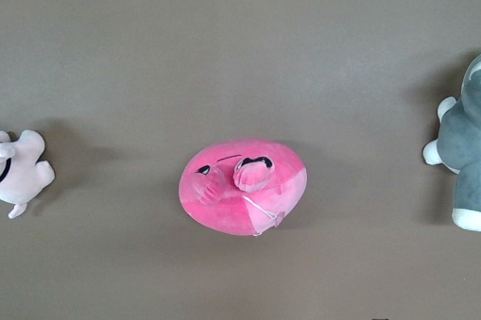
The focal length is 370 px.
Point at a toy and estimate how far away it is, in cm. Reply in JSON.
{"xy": [241, 185], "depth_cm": 44.2}
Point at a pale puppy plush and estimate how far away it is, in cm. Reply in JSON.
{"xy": [14, 177], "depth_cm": 56.2}
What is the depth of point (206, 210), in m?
0.50
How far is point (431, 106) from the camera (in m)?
0.60
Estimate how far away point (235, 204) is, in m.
0.49
